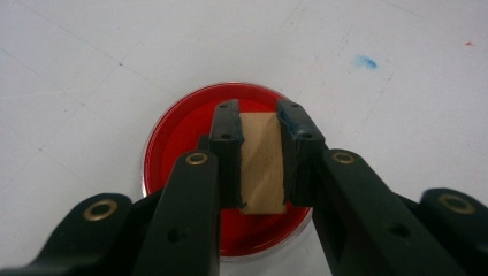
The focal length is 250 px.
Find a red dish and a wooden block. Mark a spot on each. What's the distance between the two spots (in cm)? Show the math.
Red dish: pixel (251, 232), depth ≈ 10.0 cm
Wooden block: pixel (261, 162), depth ≈ 9.5 cm
Difference in the image plane ≈ 2.9 cm
Depth difference = 10.0 - 9.5 = 0.5 cm
Total distance = √(difference in the image plane² + depth difference²) = √(2.9² + 0.5²) = 2.9 cm
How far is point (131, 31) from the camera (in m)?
0.148
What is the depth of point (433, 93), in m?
0.132
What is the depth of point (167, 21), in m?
0.150
